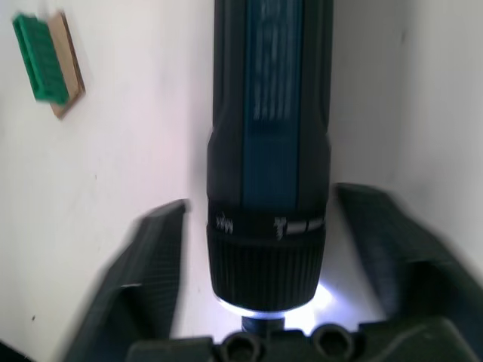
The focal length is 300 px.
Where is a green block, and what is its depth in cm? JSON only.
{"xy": [32, 33], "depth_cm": 17.7}
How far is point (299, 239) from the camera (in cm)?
8.7
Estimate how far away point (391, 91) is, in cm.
9.7
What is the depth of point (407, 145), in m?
0.10
